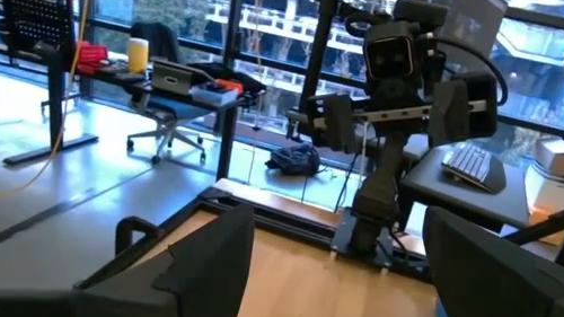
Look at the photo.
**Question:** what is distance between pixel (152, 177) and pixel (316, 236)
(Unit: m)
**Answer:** 2.30 m

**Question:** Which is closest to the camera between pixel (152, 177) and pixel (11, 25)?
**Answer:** pixel (11, 25)

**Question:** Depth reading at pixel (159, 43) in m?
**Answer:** 3.11 m

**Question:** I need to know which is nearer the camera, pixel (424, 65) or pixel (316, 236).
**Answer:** pixel (424, 65)

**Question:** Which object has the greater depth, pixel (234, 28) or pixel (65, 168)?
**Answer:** pixel (234, 28)

